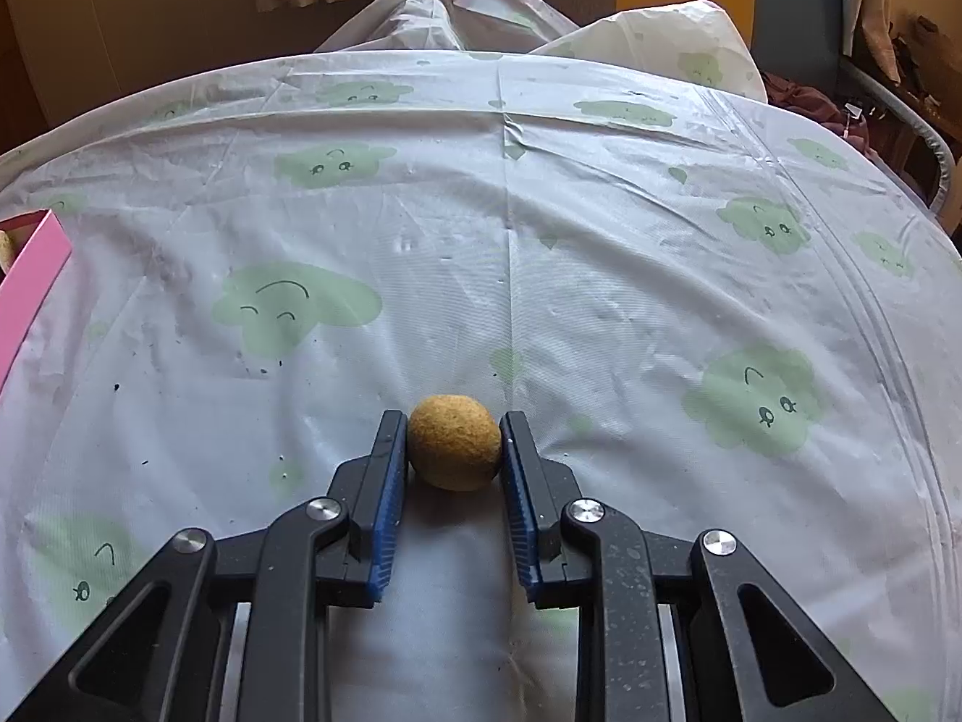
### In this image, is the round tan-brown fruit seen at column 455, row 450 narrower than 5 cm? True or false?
true

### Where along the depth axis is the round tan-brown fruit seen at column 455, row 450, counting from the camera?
10 cm

